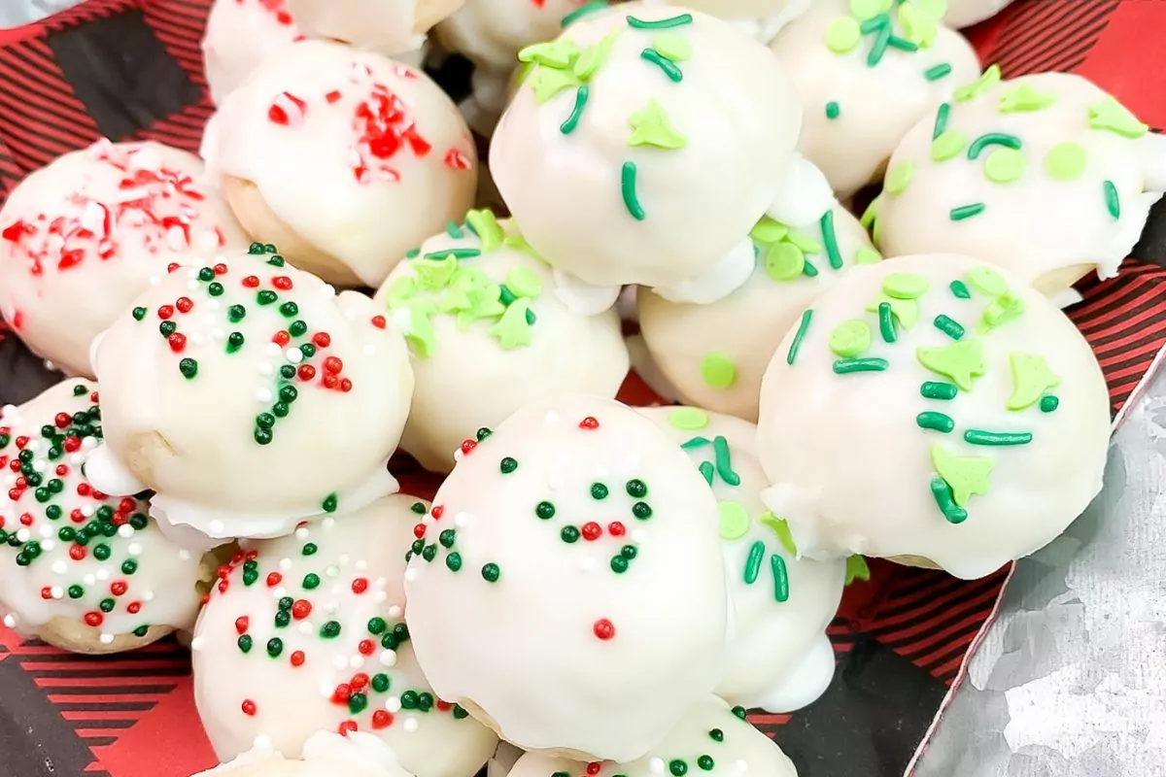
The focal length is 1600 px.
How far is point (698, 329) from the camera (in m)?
0.215
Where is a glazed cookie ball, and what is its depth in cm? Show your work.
Position in the image: (572, 582)
Endpoints: (565, 399), (579, 757)
Size in the image = sqrt((579 - 565)^2 + (757 - 399)^2) = 358 px
Physical size ≈ 3.9 cm
Depth = focal length * physical size / size in the image = 1600 * 3.9 / 358 = 17.4 cm
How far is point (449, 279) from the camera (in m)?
0.210
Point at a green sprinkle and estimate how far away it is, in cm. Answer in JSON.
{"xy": [996, 437], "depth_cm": 18.3}
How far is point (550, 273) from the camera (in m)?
0.213
